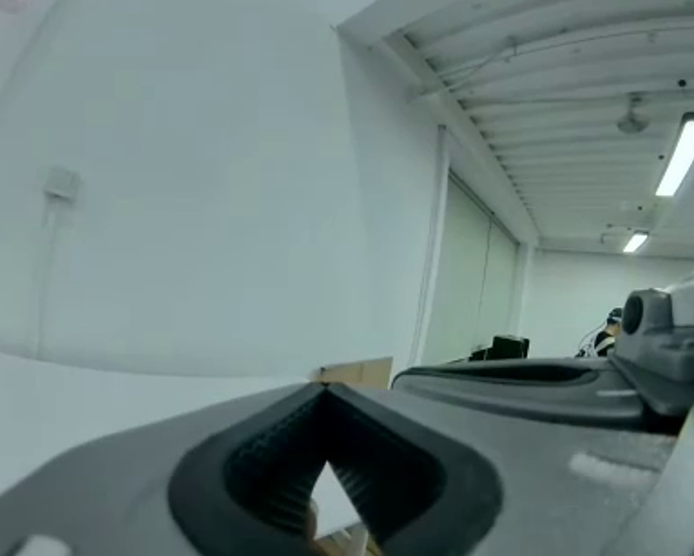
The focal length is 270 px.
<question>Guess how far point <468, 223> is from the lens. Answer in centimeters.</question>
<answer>approx. 260.9 cm</answer>
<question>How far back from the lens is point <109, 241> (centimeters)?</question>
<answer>approx. 60.3 cm</answer>
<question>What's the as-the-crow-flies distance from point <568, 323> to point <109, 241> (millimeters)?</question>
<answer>approx. 5766 mm</answer>
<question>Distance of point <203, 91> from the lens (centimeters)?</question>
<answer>approx. 69.9 cm</answer>
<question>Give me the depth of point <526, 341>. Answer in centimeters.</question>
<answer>approx. 298.4 cm</answer>
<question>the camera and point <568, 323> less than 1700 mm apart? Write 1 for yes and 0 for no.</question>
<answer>0</answer>
